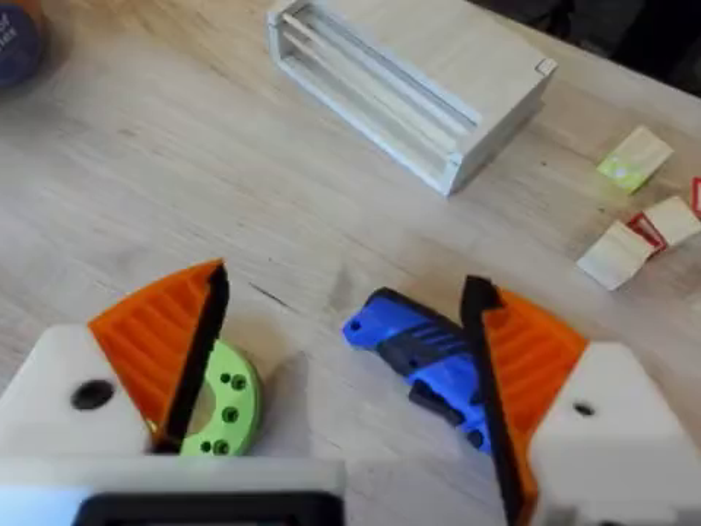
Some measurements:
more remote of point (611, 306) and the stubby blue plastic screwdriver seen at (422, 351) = point (611, 306)
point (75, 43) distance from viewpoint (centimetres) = 43.9
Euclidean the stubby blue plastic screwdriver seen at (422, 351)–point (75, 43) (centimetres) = 38.2
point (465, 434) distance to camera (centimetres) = 31.4
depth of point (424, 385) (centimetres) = 32.1
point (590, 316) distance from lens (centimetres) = 36.4
